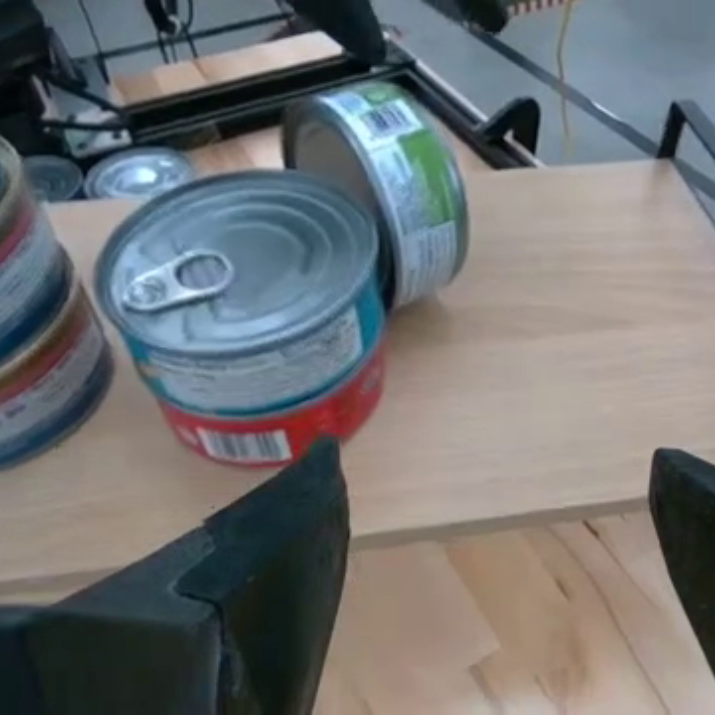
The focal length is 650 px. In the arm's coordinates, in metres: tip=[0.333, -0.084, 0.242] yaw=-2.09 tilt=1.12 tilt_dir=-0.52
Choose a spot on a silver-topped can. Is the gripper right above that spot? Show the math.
Silver-topped can: at (249, 308)
Spot straight below the gripper: (479, 667)
Error right in the image ≈ -0.066 m
Error up in the image ≈ 0.077 m
Image right, in the arm's axes = (cos(yaw), sin(yaw)) = (cos(-2.09), sin(-2.09)) = (-0.496, -0.868)
Image up, in the arm's axes = (-sin(yaw), cos(yaw)) = (0.868, -0.496)
Move = error right × image right + error up × image up = -0.066 × (-0.496, -0.868) + 0.077 × (0.868, -0.496) = (0.100, 0.019) m
New position = tip + move = (0.333, -0.084) + (0.100, 0.019) = (0.433, -0.065) m
Distance to move = √(0.100² + 0.019²) = 0.102 m
Lined up (within 0.02 m)? 0.102 ≥ 0.02, so no
